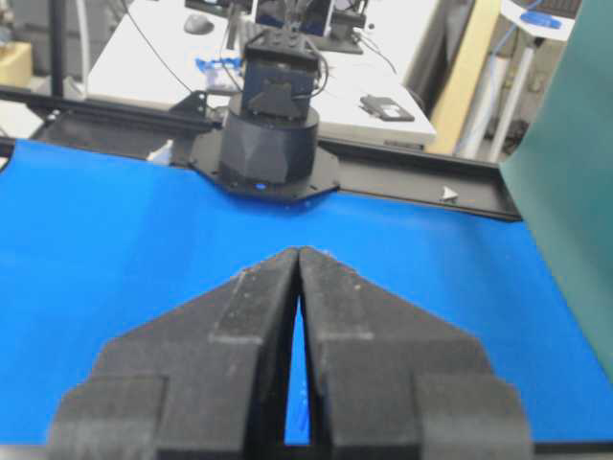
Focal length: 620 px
[INFO] the spot at pixel (56, 211) to the spot at pixel (241, 372) straight line (millimeters): 655
[INFO] the spot at pixel (126, 148) depth from viewpoint (millimeters): 863
[INFO] the spot at pixel (56, 211) distance from lens (millimeters): 684
[INFO] farthest of the spot at pixel (241, 372) and the spot at pixel (534, 76): spot at pixel (534, 76)
[INFO] the spot at pixel (192, 313) observed depth (millimeters): 106
[INFO] the spot at pixel (582, 193) to the spot at pixel (384, 130) straight line (millimeters): 537
